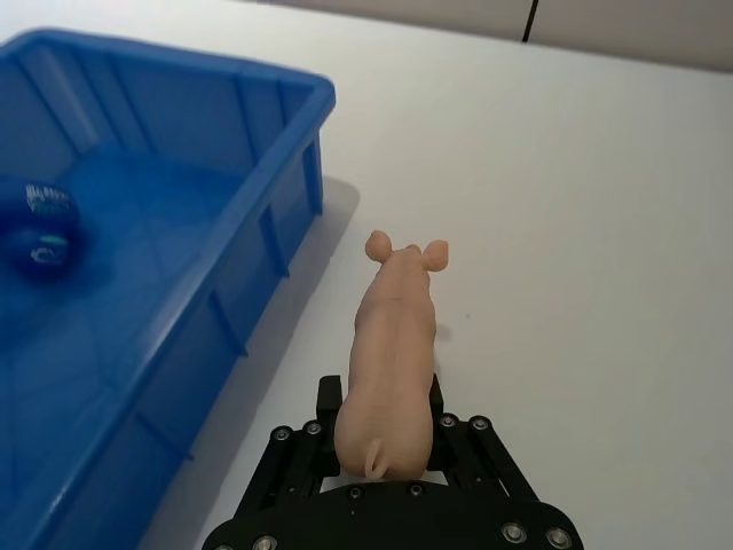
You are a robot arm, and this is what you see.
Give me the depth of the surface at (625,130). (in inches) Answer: 12.3 inches
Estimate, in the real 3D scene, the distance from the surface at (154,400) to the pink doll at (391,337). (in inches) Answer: 3.1 inches
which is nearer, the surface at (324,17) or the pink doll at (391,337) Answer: the pink doll at (391,337)
